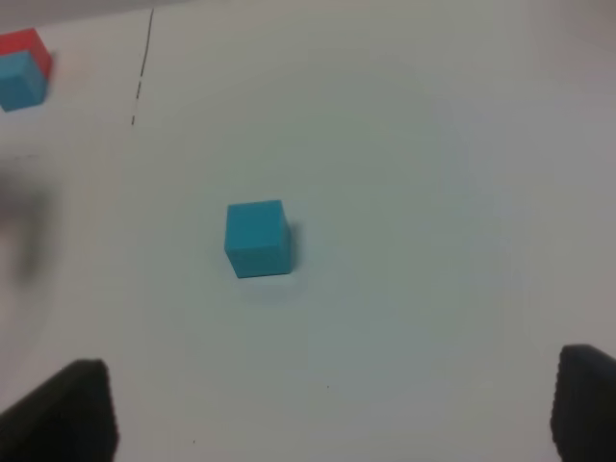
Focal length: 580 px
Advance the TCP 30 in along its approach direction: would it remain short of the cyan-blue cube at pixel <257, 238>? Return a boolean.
false
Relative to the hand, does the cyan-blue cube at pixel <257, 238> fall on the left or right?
left
